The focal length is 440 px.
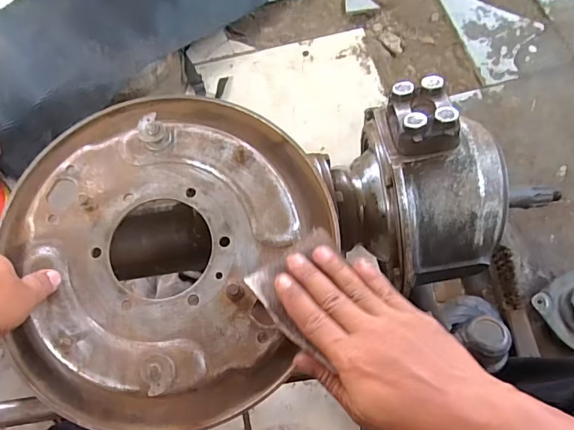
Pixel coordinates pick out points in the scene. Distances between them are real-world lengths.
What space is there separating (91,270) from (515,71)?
852mm

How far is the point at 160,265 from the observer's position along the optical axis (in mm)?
426

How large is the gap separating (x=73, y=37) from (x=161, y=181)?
0.525m

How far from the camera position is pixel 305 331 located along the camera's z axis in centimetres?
30.6

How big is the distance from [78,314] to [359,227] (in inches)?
10.66

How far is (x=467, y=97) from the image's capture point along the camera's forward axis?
33.90 inches

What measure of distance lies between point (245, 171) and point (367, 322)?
0.582ft

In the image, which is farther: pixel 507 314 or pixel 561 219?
pixel 561 219

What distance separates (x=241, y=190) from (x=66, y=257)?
165mm

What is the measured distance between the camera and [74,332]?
349 mm

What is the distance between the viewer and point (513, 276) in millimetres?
684

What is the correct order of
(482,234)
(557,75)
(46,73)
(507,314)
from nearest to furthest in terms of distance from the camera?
(482,234)
(507,314)
(46,73)
(557,75)

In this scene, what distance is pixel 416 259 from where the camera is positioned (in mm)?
409

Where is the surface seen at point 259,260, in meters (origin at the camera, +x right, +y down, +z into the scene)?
(-0.024, 0.040, 0.373)

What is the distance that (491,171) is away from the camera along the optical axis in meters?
0.401

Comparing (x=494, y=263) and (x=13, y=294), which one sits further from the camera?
(x=494, y=263)

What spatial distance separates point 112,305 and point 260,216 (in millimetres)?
148

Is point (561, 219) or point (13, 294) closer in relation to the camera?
point (13, 294)

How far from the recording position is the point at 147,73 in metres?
0.777

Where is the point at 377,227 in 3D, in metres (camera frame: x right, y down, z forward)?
(0.089, 0.013, 0.439)

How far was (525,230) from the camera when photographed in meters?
0.746

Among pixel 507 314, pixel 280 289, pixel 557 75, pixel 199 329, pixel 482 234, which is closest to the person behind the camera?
pixel 280 289

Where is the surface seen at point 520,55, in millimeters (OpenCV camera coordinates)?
(446, -303, 903)
